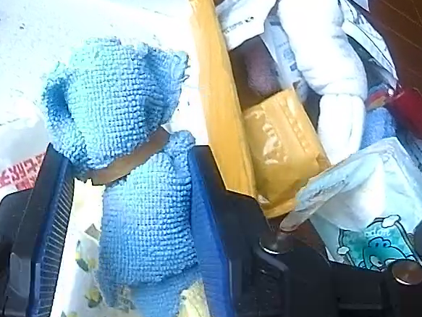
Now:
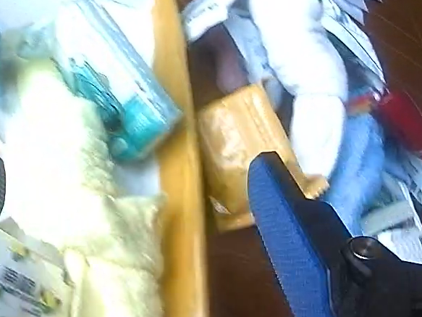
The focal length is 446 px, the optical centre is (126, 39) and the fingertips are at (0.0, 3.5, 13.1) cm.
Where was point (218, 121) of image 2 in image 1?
[258, 123]
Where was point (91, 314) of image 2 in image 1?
[170, 305]
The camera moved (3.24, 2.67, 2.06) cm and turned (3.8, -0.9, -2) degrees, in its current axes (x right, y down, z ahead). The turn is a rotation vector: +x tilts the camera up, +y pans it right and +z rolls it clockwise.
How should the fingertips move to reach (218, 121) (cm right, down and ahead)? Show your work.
Same point in image 1: (258, 123)
Lens distortion: too large to triangulate
Estimated depth ≈ 23.6 cm
Right of the camera ≈ 5.0 cm
Down from the camera ≈ 4.5 cm
From the fingertips = (right, down, depth) − fingertips = (5.0, 4.5, 23.6) − (0.0, 3.5, 13.1) = (5.0, 1.0, 10.5) cm
Between the fingers? no
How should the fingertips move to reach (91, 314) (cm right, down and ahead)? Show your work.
Same point in image 1: (170, 305)
Lens distortion: too large to triangulate
Estimated depth ≈ 13.5 cm
Right of the camera ≈ -1.2 cm
Down from the camera ≈ 9.7 cm
From the fingertips = (right, down, depth) − fingertips = (-1.2, 9.7, 13.5) − (0.0, 3.5, 13.1) = (-1.2, 6.2, 0.4) cm
Between the fingers? no
